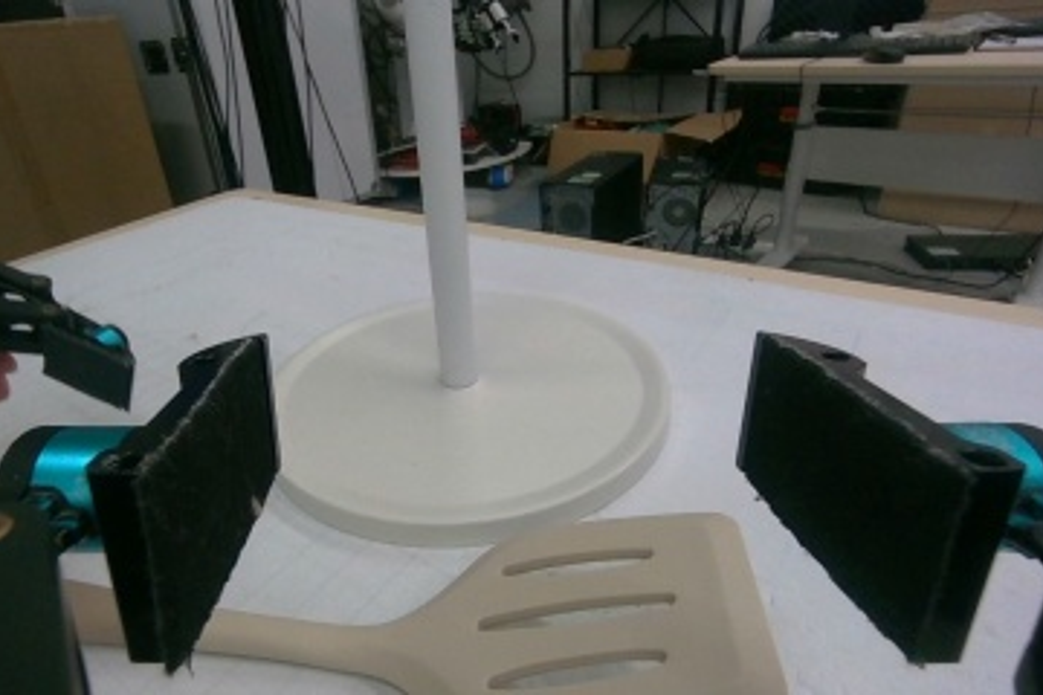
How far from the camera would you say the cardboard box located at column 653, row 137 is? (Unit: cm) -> 253.8
